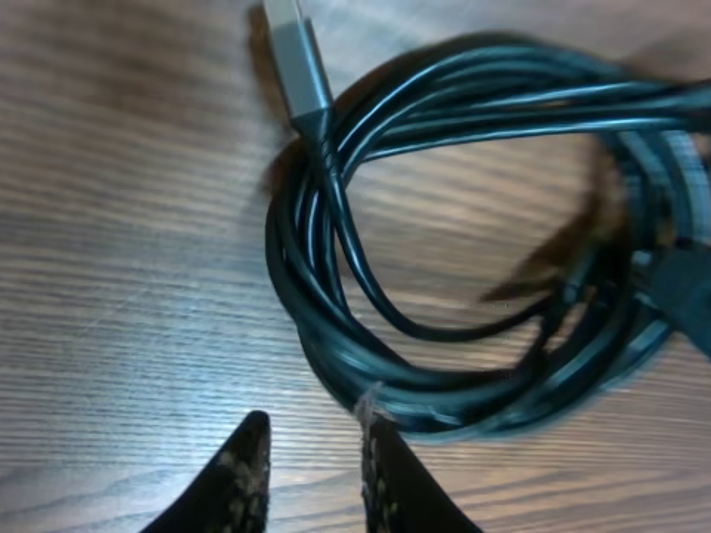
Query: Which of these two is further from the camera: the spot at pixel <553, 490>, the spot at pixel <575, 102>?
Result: the spot at pixel <553, 490>
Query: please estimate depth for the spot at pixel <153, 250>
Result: ~13.9 centimeters
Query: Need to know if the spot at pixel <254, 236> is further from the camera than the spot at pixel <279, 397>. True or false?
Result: false
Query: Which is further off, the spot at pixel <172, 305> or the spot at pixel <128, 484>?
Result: the spot at pixel <128, 484>
